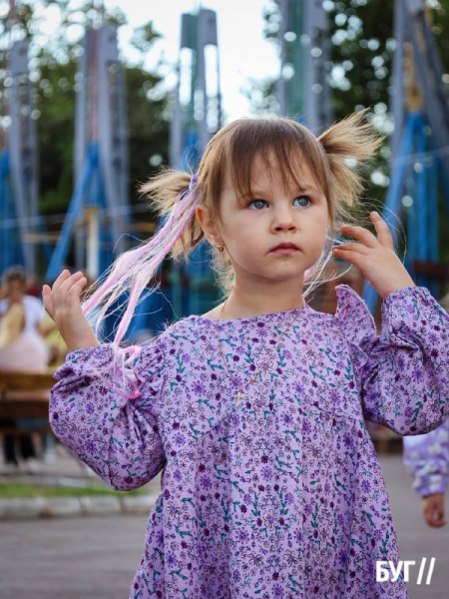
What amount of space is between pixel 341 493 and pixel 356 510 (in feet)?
0.15

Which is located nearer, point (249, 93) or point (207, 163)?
point (207, 163)

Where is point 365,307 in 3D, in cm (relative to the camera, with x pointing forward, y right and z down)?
(262, 31, 2)

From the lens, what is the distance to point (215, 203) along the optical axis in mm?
2592

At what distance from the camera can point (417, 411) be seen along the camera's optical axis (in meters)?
2.43

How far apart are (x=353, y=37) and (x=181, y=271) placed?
9.61m

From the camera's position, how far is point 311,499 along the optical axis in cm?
240

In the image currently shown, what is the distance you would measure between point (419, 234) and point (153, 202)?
16.3 metres

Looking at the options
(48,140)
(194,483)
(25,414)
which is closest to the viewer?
(194,483)

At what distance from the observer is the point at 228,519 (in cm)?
239

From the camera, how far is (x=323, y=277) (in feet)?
9.39

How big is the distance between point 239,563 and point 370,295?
42.1 ft

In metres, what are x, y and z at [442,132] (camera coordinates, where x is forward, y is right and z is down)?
(17.81, 3.23, -2.47)

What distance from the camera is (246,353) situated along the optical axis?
8.22 ft

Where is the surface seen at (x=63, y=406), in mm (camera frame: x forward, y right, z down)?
(2490, -333, 222)

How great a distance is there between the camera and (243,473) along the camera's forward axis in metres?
2.38

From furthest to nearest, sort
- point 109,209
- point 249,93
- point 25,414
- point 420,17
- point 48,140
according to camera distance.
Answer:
point 48,140, point 249,93, point 109,209, point 420,17, point 25,414

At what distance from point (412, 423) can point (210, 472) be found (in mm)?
422

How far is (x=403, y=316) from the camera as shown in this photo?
246 cm

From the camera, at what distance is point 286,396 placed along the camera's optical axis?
7.98 feet

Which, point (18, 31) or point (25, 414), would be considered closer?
point (25, 414)

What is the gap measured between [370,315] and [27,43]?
21620 millimetres

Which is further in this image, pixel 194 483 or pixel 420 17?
pixel 420 17
